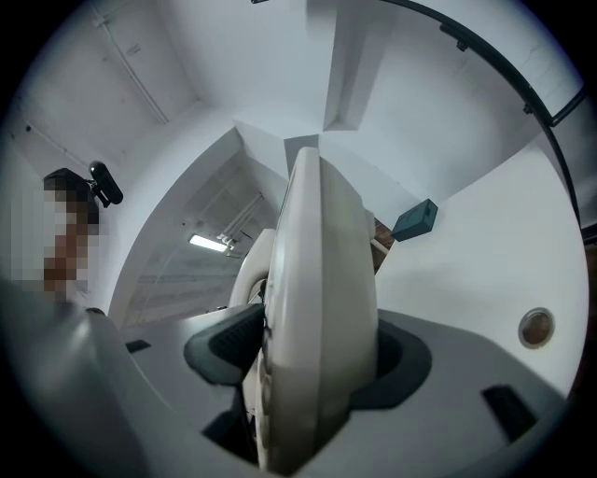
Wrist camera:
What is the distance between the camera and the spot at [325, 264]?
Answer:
approximately 7.2 cm
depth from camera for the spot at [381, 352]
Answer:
approximately 6.4 cm
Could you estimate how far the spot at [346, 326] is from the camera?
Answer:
approximately 6.3 cm
